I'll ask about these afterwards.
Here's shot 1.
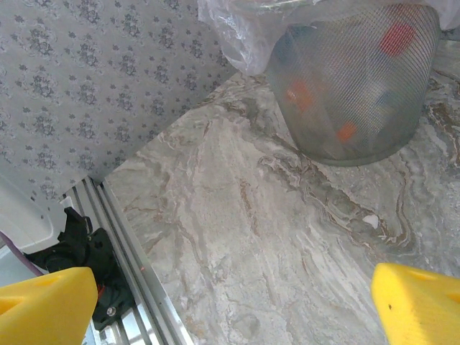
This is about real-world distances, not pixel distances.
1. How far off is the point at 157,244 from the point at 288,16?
41.0 cm
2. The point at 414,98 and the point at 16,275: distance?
79.8 cm
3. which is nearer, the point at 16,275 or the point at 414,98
the point at 414,98
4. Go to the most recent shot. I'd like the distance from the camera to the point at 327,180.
45.2 cm
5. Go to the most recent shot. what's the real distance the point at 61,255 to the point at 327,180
41.5 cm
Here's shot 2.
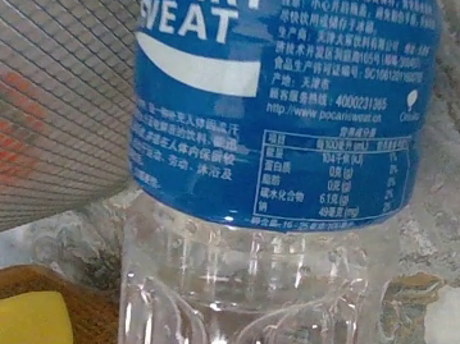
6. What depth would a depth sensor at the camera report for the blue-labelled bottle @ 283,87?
8.0 cm
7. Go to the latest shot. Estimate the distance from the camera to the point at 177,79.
8.7 cm
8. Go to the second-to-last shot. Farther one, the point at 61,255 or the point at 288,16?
the point at 61,255
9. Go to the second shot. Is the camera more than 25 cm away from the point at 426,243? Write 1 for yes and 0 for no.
0
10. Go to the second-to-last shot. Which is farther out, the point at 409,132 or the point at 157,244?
the point at 157,244
